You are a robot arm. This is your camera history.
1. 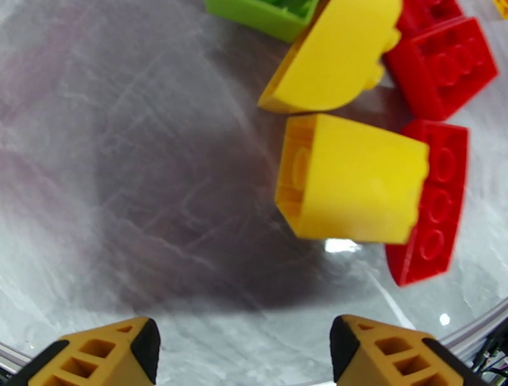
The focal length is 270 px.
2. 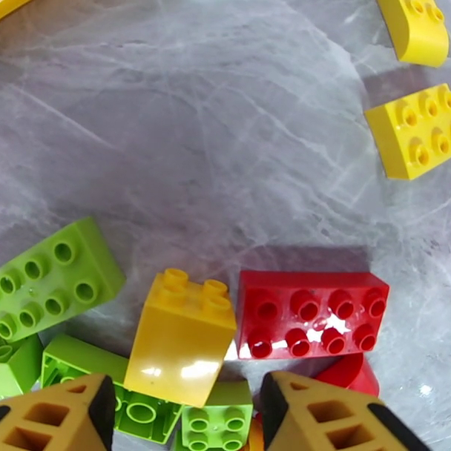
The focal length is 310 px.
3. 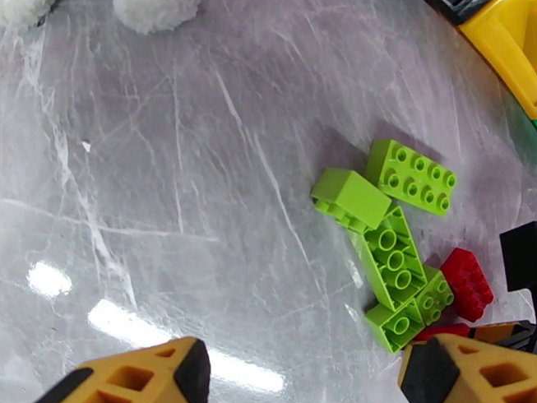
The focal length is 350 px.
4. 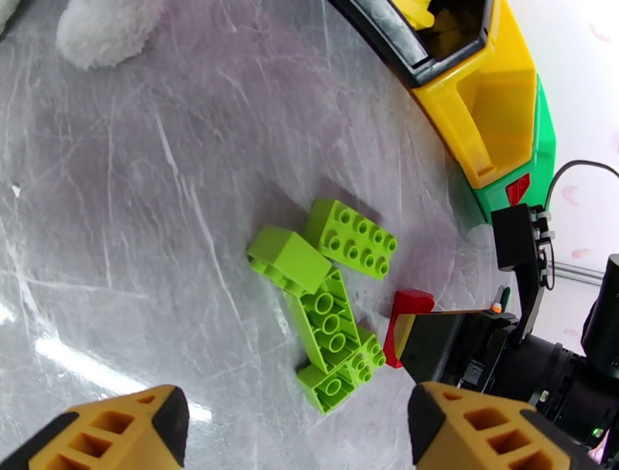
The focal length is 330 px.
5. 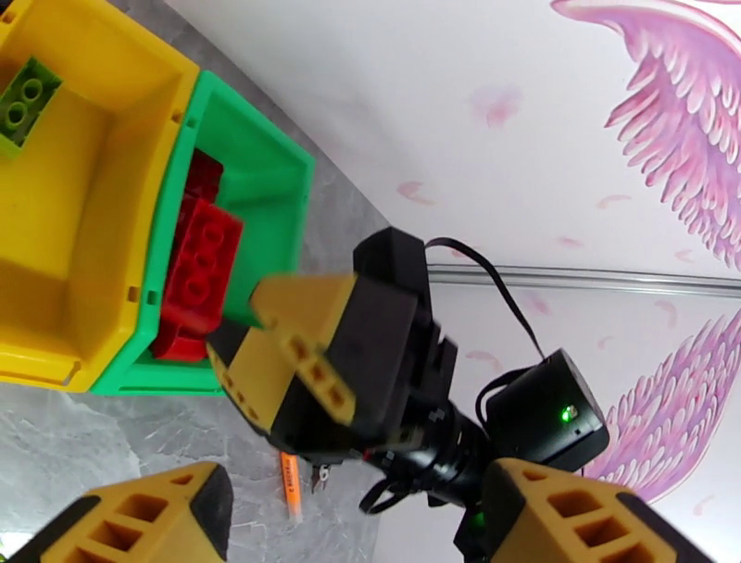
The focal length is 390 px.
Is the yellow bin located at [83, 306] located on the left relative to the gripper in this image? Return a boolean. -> True
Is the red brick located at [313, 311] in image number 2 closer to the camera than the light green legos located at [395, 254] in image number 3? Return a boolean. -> True
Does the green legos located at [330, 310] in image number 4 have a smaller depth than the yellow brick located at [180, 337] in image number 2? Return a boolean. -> False
